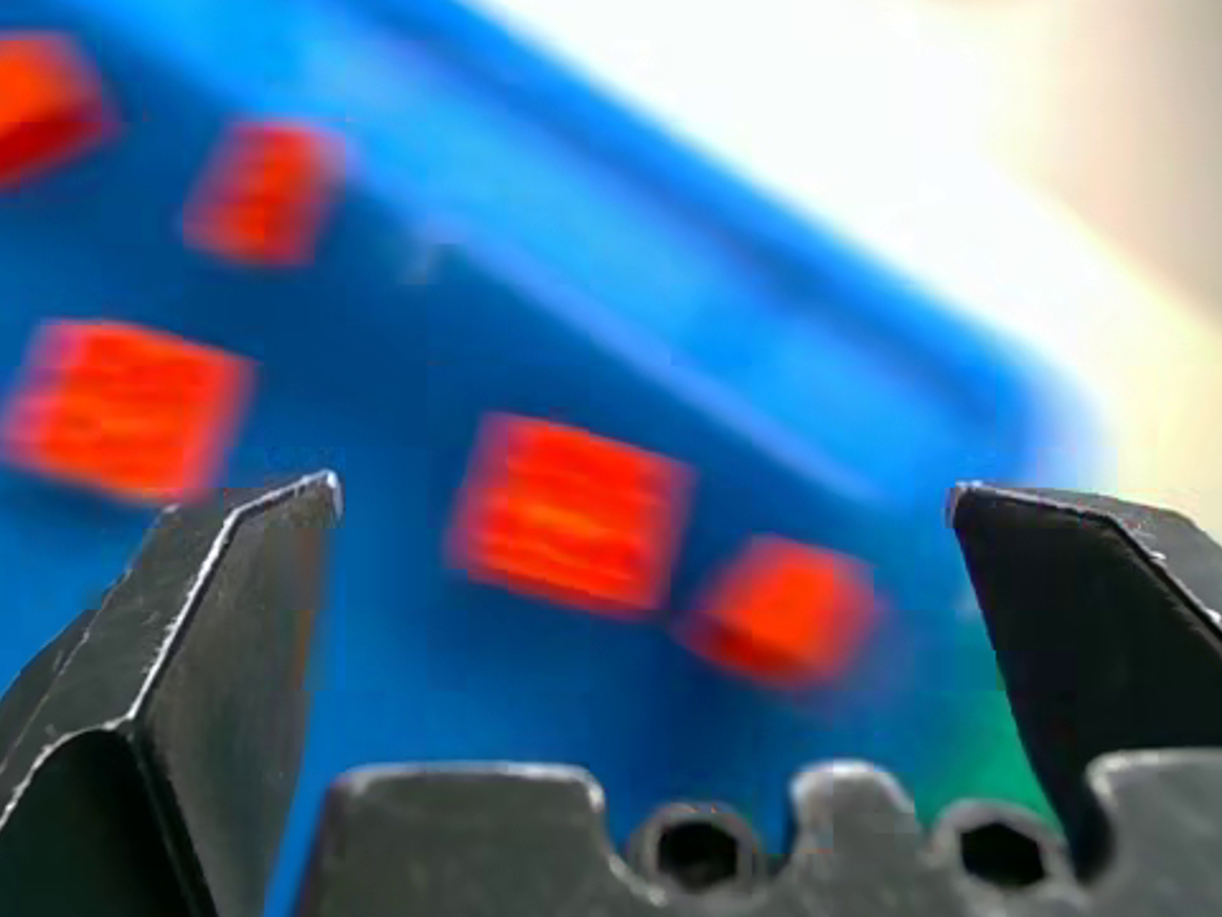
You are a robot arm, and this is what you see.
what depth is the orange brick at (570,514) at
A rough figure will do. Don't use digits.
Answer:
eight inches
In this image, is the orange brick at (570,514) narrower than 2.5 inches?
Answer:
yes
